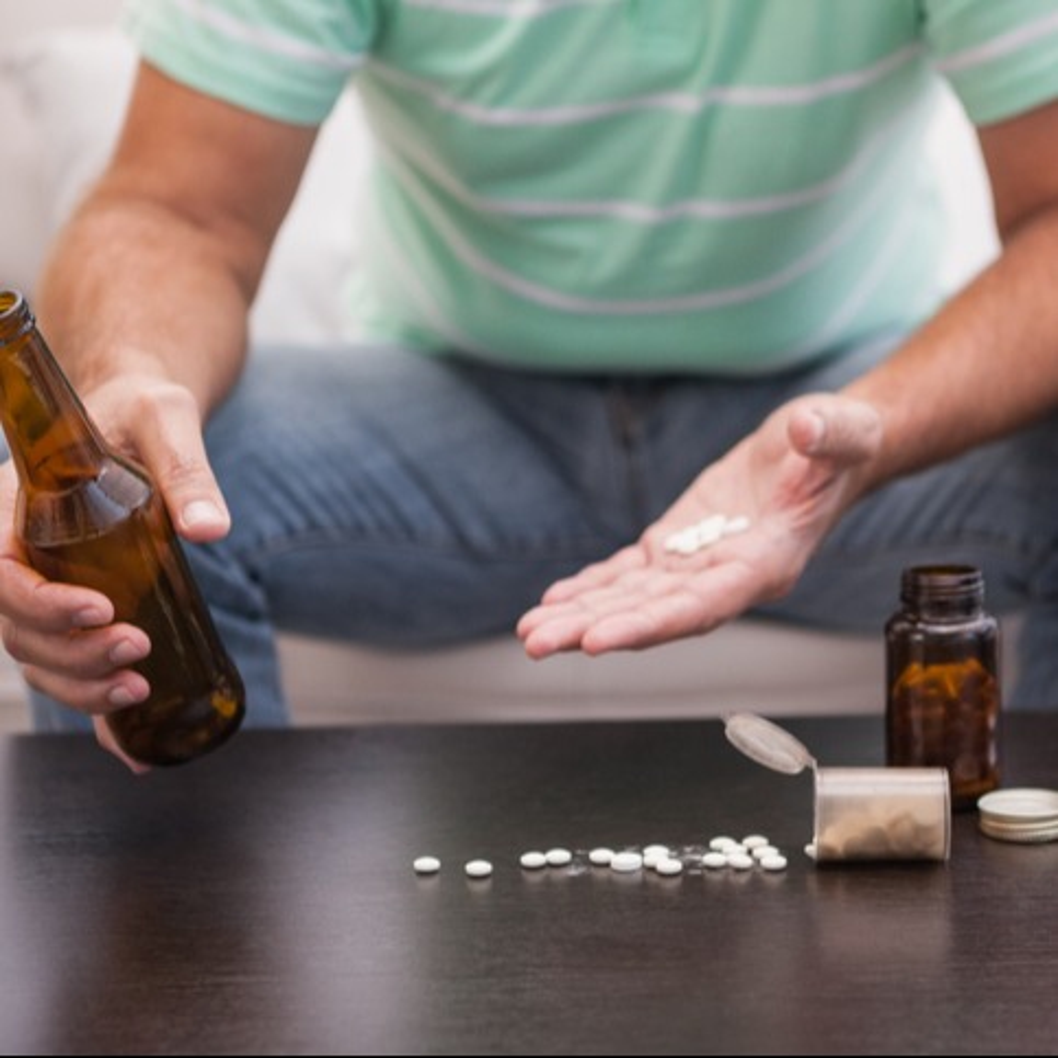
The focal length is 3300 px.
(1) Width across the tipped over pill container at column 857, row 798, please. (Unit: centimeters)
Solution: Just about 3.7 cm.
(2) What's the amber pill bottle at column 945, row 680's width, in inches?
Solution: Approximately 1.6 in.
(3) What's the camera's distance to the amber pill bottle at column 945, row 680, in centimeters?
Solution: Approximately 120.7 cm.
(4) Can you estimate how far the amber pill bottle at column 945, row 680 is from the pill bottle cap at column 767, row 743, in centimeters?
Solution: That's roughly 6.9 cm.
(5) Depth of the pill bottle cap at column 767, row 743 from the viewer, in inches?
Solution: Roughly 47.7 in from the viewpoint.
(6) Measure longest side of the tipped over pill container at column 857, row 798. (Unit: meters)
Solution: I make the tipped over pill container at column 857, row 798 about 0.086 m.
